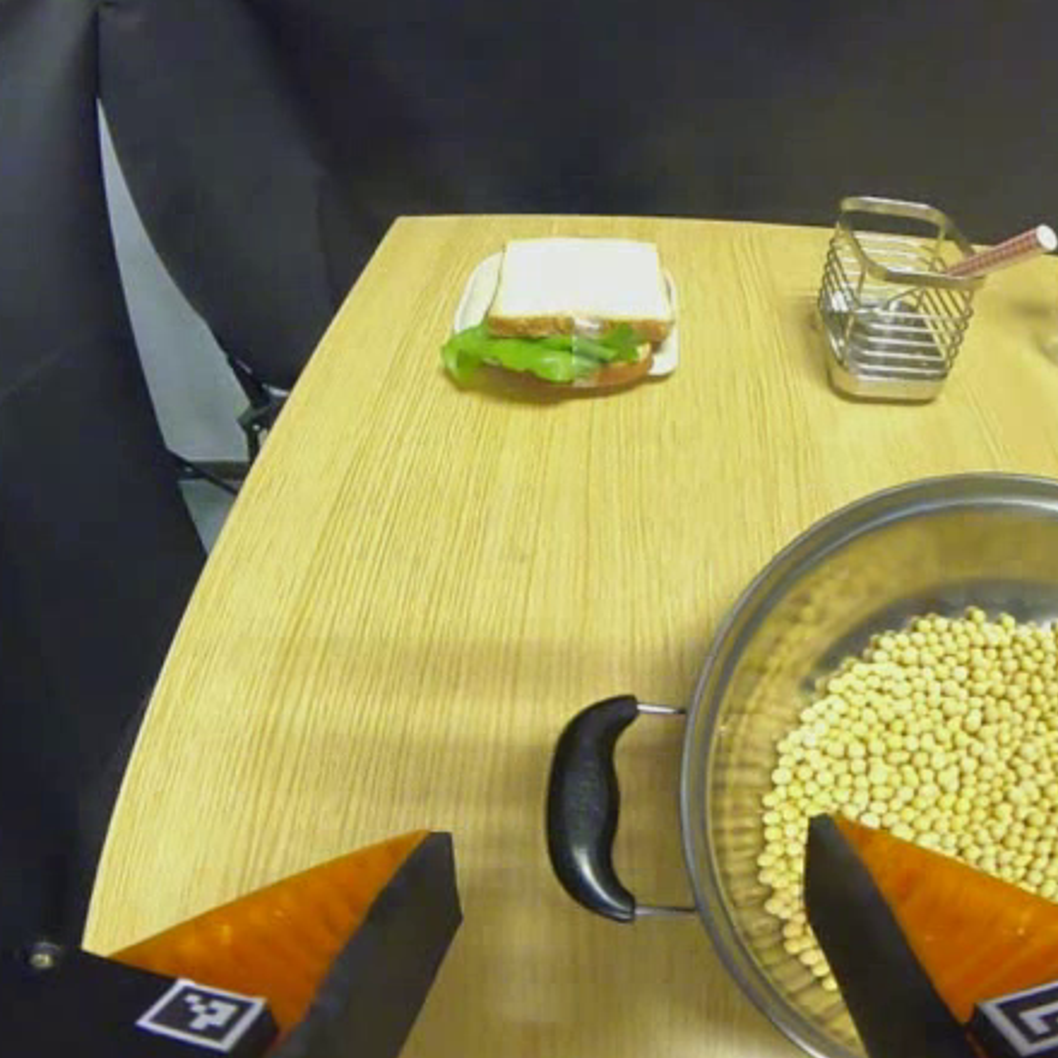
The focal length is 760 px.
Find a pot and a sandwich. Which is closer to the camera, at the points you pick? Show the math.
Pot: at (1008, 544), depth ≈ 28.6 cm
Sandwich: at (571, 328), depth ≈ 41.2 cm
Compare the depths: 28.6 < 41.2
Answer: pot
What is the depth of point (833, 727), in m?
0.267
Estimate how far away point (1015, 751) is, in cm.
25.6
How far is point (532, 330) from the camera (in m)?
0.411
